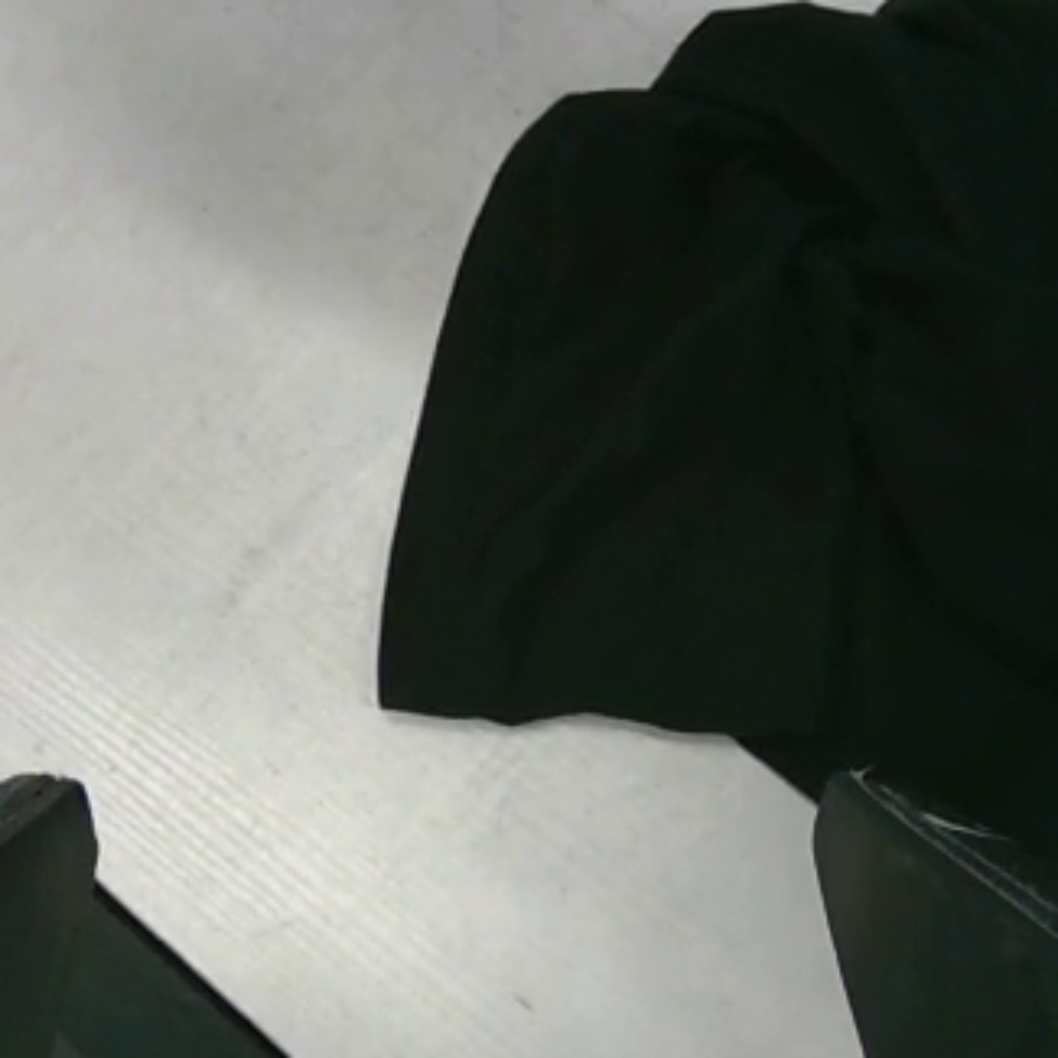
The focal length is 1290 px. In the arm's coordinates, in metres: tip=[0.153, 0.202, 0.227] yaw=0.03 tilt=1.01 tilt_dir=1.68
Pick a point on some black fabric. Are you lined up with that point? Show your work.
Black fabric: pixel (994, 441)
Going straight down, the gripper lands at: (541, 798)
Gap right in the picture ≈ 0.115 m
Gap up in the picture ≈ 0.087 m
Picture right, in the arm's axes = (cos(yaw), sin(yaw)) = (cos(0.03), sin(0.03)) = (1.000, 0.030)
Picture up, in the arm's axes = (-sin(yaw), cos(yaw)) = (-0.030, 1.000)
Move = gap right × picture right + gap up × picture up = 0.115 × (1.000, 0.030) + 0.087 × (-0.030, 1.000) = (0.112, 0.090) m
Target = tip + move = (0.153, 0.202) + (0.112, 0.090) = (0.265, 0.292) m
Length of the move = √(0.112² + 0.090²) = 0.144 m
Lined up (within 0.02 m)? 0.144 ≥ 0.02, so no
